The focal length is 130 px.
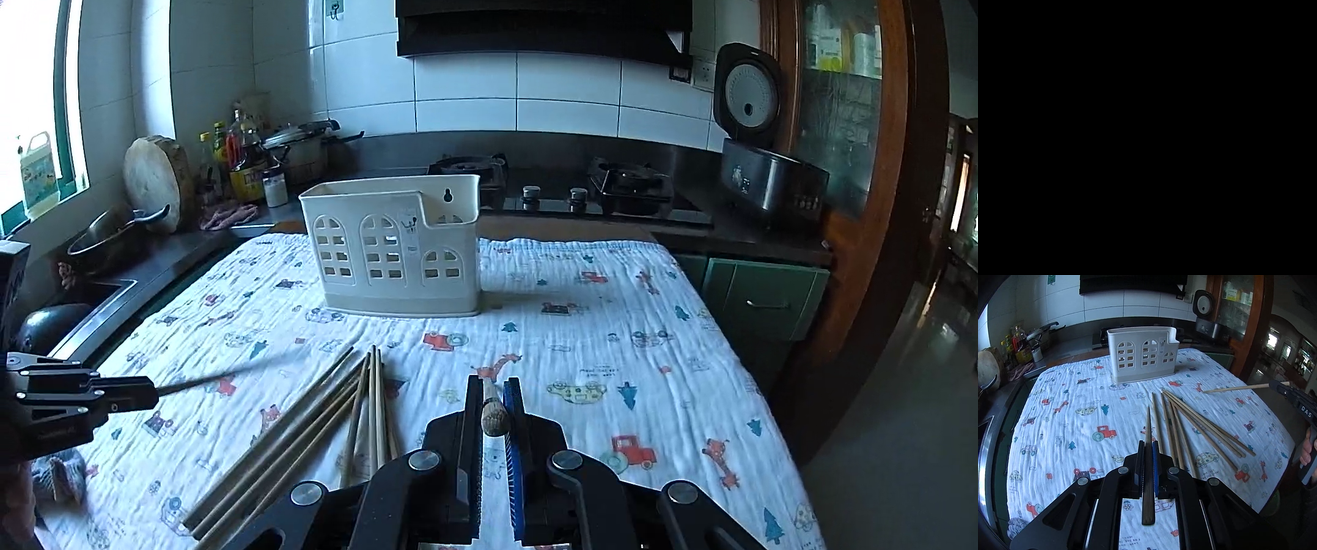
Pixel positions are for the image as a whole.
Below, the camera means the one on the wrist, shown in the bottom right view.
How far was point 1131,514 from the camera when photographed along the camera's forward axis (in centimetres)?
13.9

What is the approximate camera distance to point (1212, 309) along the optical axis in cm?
88.2

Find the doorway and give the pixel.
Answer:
(1286, 351)

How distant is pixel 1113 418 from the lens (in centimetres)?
25.8

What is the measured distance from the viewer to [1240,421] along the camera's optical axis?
0.274 m

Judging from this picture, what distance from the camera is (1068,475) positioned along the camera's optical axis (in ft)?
0.547

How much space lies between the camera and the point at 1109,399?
29.7 cm

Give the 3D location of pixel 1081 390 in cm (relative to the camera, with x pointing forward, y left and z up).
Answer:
(32.1, 18.4, 5.7)

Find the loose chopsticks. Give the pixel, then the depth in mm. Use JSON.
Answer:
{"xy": [1193, 422], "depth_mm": 254}

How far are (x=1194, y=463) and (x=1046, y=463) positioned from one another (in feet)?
0.875

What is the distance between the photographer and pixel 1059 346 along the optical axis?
0.702 meters

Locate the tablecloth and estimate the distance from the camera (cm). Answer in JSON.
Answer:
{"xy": [1067, 427], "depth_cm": 23.3}

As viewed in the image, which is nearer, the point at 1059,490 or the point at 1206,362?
the point at 1059,490

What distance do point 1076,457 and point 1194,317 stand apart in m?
1.519

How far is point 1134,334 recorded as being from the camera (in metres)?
0.261

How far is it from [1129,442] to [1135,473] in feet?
0.509

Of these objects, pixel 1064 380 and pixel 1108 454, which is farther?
pixel 1064 380

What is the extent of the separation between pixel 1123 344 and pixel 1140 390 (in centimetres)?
12.4

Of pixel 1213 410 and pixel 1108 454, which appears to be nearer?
pixel 1108 454

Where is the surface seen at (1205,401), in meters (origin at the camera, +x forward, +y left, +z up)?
(0.314, -0.146, 0.028)
